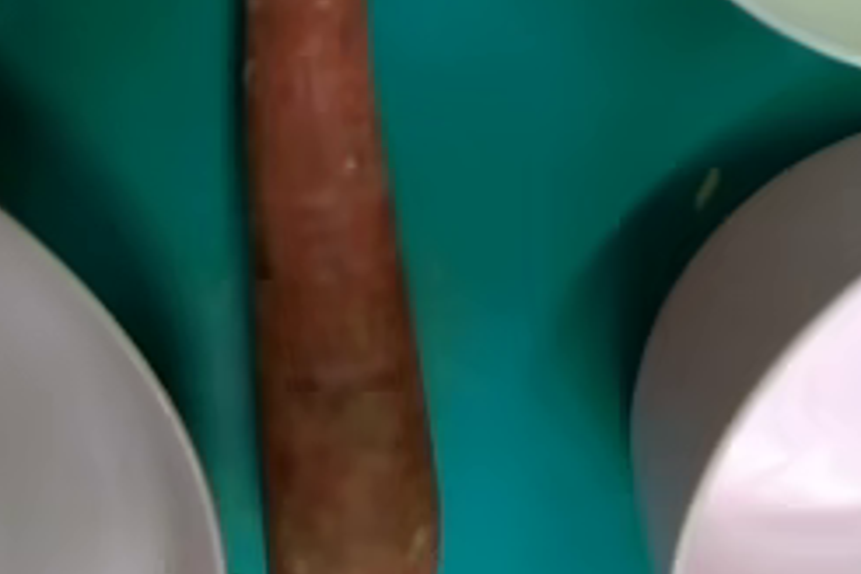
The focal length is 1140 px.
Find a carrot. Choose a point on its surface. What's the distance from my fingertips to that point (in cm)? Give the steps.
Where the fingertips would meet: at (386, 531), depth ≈ 9.5 cm
Carrot: at (351, 512), depth ≈ 16.6 cm
Forward = object depth − fingertip depth = 16.6 − 9.5 = 7.1 cm
Right of the fingertips ≈ -0.6 cm
Down from the fingertips ≈ 2.2 cm
Straight-line distance = √(forward² + right² + down²) = √(7.1² + (-0.6)² + 2.2²) = 7.5 cm
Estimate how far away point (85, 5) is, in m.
0.16
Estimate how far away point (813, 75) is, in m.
0.18
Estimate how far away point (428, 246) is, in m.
0.18
